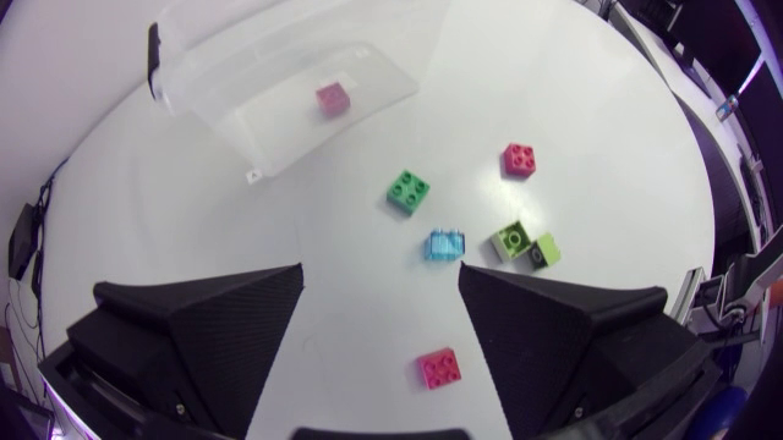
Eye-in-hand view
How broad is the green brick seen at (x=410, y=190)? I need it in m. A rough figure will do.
0.03 metres.
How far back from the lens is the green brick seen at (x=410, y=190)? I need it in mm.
270 millimetres.
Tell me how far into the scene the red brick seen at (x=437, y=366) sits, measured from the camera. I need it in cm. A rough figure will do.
21 centimetres.
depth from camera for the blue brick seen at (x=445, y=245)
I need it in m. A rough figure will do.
0.24 metres.
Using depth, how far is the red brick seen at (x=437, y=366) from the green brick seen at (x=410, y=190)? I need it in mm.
168 millimetres.
